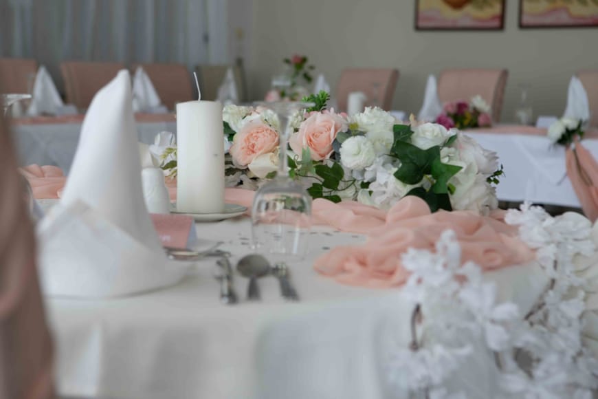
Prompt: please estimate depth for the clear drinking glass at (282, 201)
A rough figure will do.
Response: 5 feet

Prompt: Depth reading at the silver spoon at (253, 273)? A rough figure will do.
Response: 5 feet

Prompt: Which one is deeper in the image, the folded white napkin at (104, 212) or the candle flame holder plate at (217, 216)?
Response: the candle flame holder plate

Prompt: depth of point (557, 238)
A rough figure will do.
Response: 5 feet

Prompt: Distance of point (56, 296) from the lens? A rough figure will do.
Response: 4 feet

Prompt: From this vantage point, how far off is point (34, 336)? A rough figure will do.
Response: 3 feet

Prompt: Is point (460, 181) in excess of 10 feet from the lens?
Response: no

